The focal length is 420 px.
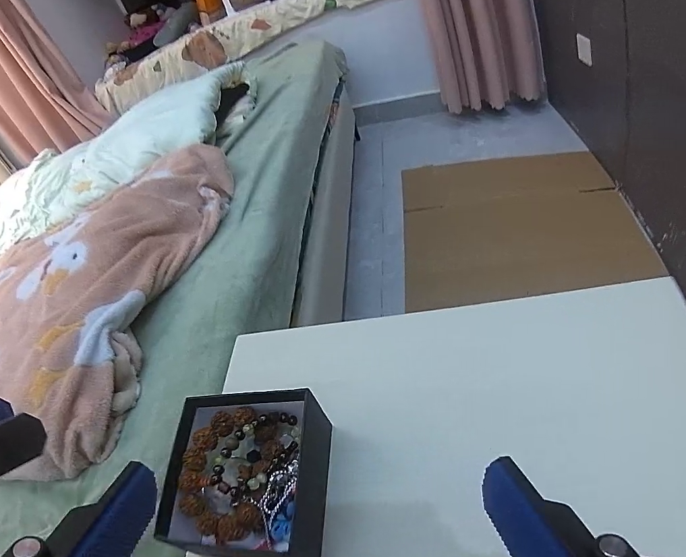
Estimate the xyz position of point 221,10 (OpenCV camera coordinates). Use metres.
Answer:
(-0.505, -1.226, 1.518)

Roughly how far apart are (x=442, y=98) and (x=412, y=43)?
262 millimetres

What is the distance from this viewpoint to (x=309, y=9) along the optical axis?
1408mm

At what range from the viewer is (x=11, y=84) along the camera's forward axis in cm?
142.9

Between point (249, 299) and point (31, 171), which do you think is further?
point (31, 171)

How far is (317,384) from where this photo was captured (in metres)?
0.35

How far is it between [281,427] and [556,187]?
45.91 inches

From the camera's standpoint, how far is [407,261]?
109.7cm

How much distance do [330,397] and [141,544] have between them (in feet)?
0.72

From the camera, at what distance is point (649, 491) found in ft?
0.65

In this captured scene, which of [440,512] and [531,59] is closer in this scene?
[440,512]

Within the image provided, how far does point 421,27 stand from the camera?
1435mm

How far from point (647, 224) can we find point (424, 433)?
1.02 m

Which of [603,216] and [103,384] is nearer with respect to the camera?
[103,384]

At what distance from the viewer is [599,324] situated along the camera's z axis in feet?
1.00

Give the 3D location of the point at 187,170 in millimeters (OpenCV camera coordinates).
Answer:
(-256, -189, 648)

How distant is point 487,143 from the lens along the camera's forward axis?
1.42 meters

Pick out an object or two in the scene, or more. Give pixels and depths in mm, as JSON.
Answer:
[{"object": "jewelry", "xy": [243, 475], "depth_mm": 270}, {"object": "box", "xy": [312, 488], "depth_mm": 249}]
